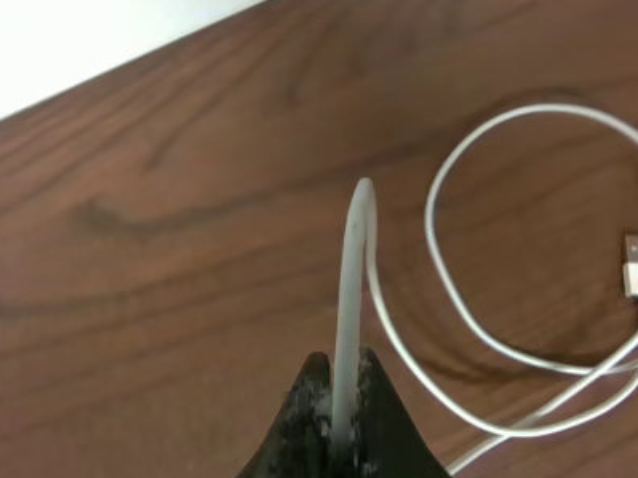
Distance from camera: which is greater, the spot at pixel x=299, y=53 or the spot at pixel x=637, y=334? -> spot at pixel x=299, y=53
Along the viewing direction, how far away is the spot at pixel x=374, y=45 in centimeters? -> 26.0
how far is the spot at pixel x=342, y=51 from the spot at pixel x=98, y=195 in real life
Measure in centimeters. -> 14.4
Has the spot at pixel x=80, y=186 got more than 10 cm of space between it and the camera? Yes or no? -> yes
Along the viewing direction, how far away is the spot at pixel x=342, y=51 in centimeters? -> 26.2
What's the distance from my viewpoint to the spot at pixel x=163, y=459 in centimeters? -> 23.2
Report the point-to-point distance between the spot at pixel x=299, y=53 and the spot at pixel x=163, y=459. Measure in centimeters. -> 20.4
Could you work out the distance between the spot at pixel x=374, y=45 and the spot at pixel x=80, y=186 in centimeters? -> 16.6
